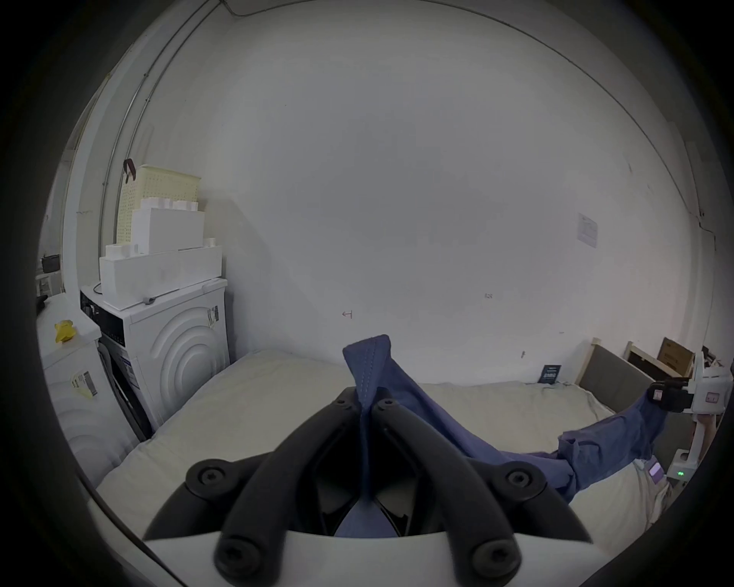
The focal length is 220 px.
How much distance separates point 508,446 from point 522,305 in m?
0.691

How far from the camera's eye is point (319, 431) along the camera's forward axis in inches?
2.70

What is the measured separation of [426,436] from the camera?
0.213 ft

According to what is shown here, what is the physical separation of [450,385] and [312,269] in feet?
2.886

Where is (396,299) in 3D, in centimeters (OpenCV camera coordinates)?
(12.9, 2.6, 96.8)

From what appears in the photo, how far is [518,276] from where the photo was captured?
35.66 inches

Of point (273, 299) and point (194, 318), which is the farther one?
point (273, 299)

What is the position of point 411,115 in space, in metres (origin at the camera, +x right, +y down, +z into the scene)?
(0.207, -0.833, 0.776)

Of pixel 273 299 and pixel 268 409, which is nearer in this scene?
pixel 268 409

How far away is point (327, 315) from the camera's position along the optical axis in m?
1.004

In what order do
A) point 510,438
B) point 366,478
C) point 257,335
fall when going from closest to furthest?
point 366,478, point 510,438, point 257,335

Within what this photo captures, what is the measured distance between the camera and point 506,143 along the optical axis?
0.767 meters

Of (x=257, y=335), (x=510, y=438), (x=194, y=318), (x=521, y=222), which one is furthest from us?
(x=257, y=335)

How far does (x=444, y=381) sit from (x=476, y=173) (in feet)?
3.429

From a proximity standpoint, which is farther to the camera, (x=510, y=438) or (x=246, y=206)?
(x=246, y=206)

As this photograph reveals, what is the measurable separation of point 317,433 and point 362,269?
0.897 metres

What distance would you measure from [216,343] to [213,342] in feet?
0.076

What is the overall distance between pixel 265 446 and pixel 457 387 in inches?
34.50

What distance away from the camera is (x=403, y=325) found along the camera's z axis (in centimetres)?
98.9

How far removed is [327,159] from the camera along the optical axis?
0.853 meters

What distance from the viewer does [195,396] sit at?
55.8cm

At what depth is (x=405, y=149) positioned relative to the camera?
32.33 inches

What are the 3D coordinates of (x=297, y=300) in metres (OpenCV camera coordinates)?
(-0.332, 0.033, 1.001)
